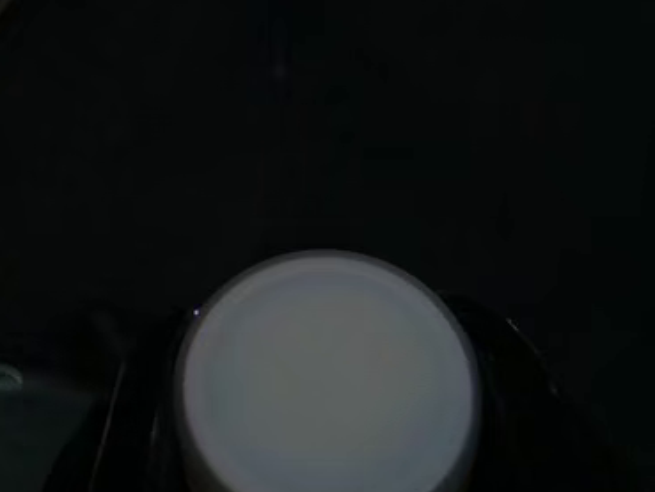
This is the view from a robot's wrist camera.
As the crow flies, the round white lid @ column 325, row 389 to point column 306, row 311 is 1 cm.
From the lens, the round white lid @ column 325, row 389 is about 8 cm away.
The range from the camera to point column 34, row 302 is 63 cm.
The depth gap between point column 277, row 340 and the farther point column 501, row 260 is 60 cm.
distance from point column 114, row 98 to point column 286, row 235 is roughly 21 cm
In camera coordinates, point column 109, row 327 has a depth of 63 cm.
